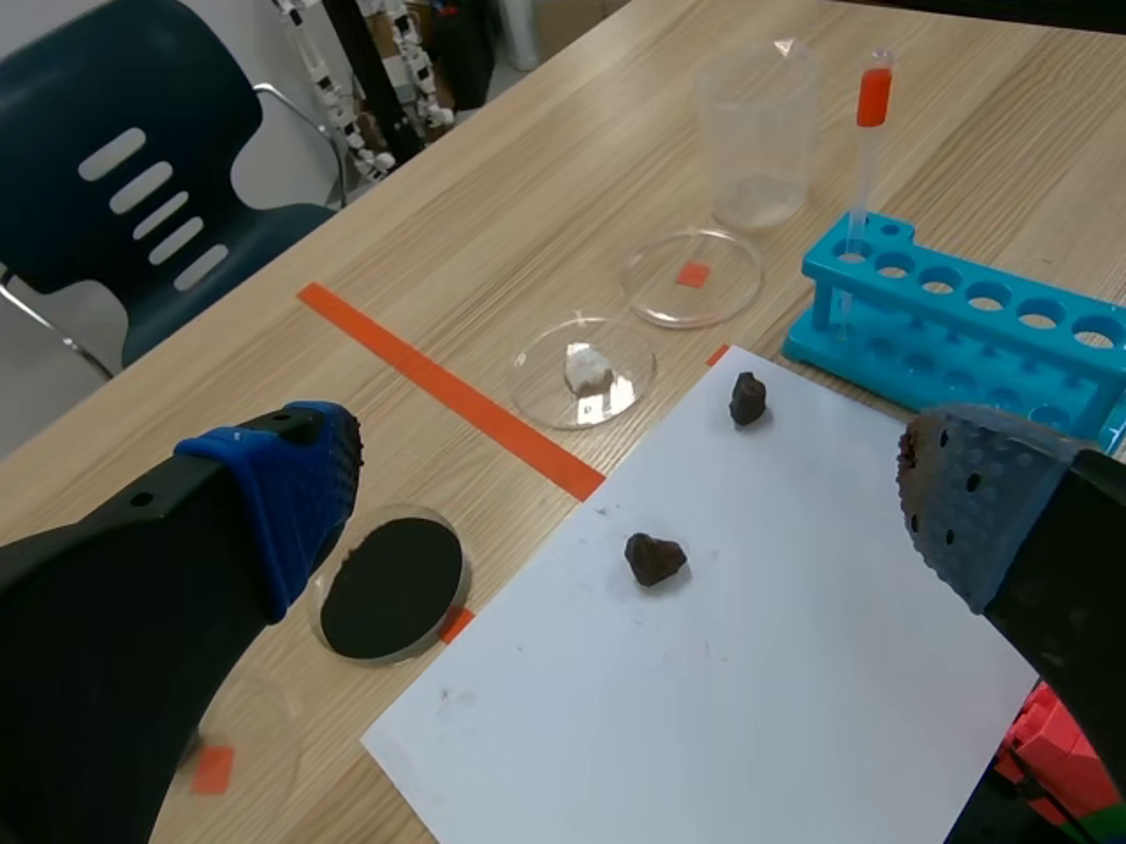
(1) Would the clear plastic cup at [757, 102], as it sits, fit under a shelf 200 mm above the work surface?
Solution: yes
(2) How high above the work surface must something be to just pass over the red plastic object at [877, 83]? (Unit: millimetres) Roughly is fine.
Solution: 155 mm
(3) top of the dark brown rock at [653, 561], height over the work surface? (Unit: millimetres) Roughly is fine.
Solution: 20 mm
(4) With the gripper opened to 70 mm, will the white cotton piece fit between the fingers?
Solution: yes
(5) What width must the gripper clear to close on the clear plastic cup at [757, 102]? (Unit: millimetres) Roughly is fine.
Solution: 68 mm
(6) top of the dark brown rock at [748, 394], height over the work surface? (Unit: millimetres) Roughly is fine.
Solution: 21 mm
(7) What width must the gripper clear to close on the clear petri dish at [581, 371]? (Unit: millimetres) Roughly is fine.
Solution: 91 mm
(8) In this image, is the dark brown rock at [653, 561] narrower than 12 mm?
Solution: no
